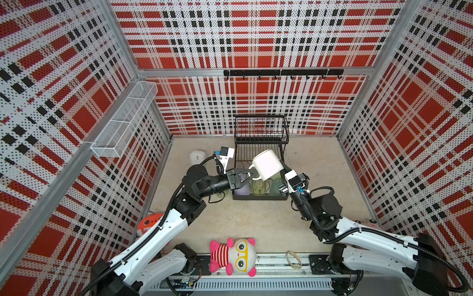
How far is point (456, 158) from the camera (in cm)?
57.8
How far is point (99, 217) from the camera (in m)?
0.691
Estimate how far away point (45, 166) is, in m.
0.509
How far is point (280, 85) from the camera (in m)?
1.003
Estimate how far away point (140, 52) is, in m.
0.858
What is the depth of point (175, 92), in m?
1.029
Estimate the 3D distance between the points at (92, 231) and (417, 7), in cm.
149.5
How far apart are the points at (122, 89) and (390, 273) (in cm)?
120.8
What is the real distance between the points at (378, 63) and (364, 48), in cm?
10.3
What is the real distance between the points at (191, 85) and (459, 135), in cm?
110.8
